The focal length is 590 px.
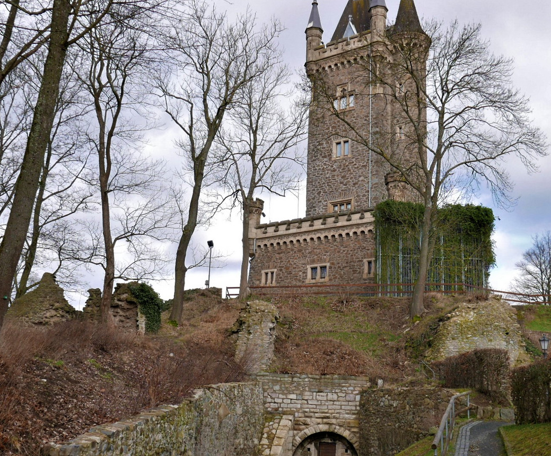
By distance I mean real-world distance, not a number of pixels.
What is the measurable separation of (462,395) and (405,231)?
15.7 meters

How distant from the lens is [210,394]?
12883mm

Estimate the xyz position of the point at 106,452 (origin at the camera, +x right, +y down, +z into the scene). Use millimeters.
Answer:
(-2268, 3027, 8025)

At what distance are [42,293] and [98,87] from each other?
24.8 ft

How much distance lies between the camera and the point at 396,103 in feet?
123

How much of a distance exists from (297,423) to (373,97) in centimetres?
2461

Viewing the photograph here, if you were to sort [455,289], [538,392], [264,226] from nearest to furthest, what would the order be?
[538,392], [455,289], [264,226]

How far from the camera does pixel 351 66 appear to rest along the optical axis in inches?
1504

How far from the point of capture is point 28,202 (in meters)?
8.21

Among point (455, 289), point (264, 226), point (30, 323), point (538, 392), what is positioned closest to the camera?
point (538, 392)

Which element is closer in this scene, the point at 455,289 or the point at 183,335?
the point at 183,335

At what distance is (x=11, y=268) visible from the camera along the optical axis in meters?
7.87

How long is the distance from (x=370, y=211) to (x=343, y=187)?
5.96 m

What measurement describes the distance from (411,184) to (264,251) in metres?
13.3

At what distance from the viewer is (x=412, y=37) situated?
24.1m

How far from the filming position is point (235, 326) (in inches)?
781

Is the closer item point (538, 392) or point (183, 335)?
point (538, 392)

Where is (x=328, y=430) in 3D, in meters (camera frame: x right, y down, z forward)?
(1.57, 5.96, 17.27)

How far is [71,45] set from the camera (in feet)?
28.9

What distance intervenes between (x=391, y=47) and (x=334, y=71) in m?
4.10

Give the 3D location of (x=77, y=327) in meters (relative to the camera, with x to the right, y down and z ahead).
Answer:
(-4.25, 2.14, 12.85)

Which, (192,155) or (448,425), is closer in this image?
(448,425)

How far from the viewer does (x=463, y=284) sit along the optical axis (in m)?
27.0
